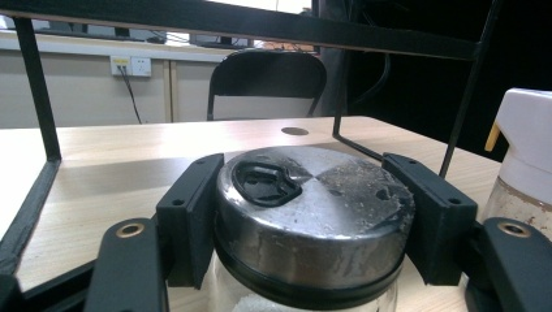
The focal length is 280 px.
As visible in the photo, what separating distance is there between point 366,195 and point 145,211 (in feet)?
0.77

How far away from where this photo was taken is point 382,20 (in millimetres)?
1414

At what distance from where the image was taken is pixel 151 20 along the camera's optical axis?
0.548ft

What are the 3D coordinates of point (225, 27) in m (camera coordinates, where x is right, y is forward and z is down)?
(-0.033, 0.191, -0.086)

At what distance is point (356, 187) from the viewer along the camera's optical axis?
83 mm

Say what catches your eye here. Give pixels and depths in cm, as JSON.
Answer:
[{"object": "lid", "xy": [313, 195], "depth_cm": 7.8}]

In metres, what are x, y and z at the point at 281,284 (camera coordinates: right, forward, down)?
(0.002, 0.066, 0.030)

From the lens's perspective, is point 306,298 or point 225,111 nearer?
point 306,298

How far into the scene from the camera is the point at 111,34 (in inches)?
64.66

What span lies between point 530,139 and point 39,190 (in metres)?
0.39

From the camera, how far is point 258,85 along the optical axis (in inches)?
40.82

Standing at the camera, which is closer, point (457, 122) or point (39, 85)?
point (39, 85)

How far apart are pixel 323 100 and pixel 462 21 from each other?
0.72 m

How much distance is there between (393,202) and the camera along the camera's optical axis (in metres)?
0.08

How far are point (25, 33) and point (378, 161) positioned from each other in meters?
0.45

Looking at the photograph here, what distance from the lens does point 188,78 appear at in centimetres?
148.9

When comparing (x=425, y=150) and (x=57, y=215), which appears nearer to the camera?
(x=57, y=215)

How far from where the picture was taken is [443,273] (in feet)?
0.24
